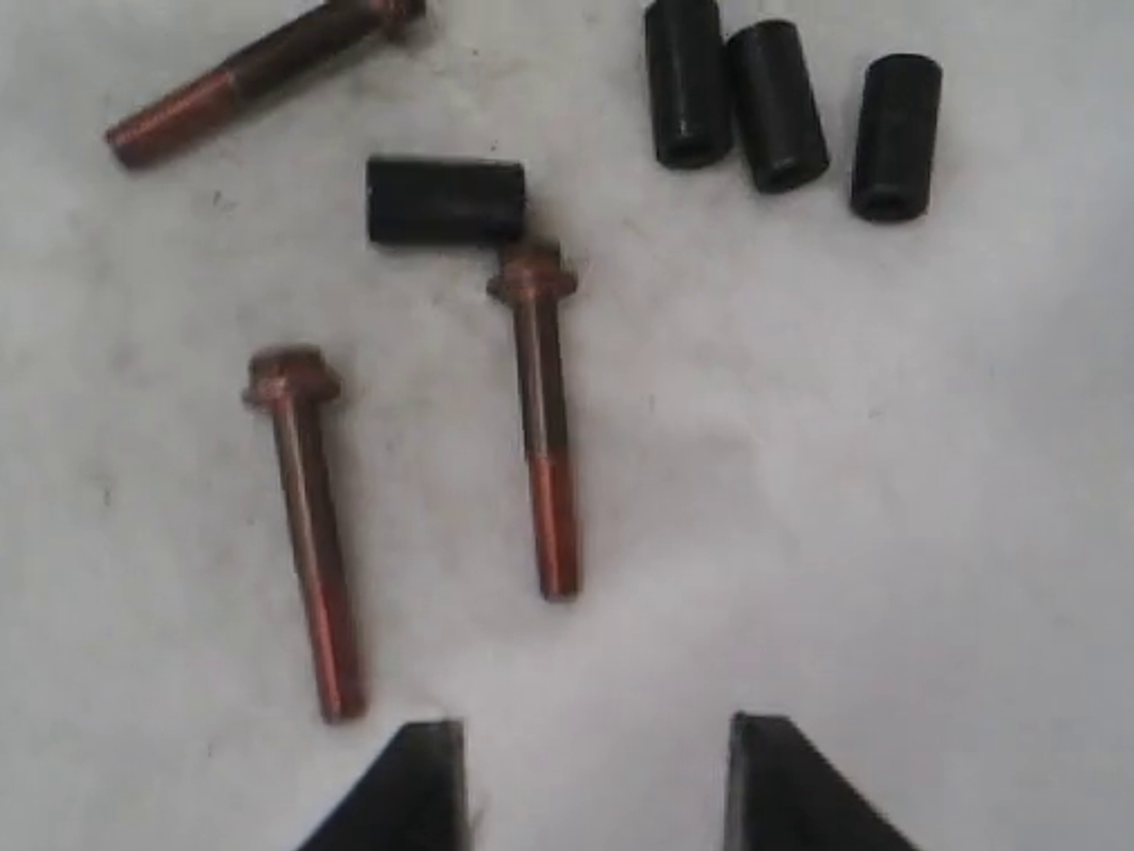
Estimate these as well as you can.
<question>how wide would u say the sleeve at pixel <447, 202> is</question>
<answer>1.8 cm.</answer>
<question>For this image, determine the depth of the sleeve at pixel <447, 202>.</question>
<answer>23.0 cm.</answer>
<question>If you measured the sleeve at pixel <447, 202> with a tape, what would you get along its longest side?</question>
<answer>3.3 cm.</answer>
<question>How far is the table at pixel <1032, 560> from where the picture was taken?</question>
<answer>25.5 cm.</answer>
